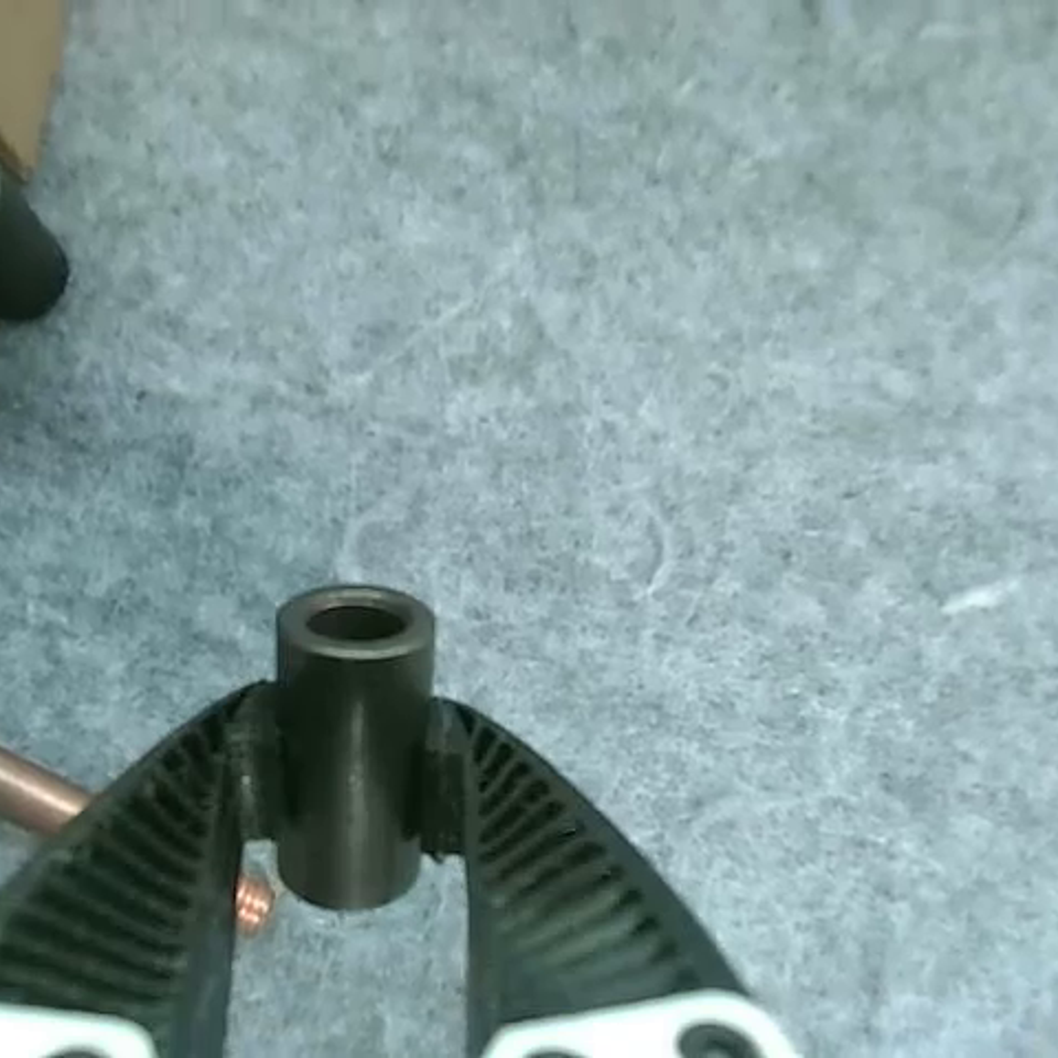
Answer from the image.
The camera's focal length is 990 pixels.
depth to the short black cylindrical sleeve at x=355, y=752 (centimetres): 11.1
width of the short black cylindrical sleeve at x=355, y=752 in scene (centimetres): 1.6
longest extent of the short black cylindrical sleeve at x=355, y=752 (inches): 1.5
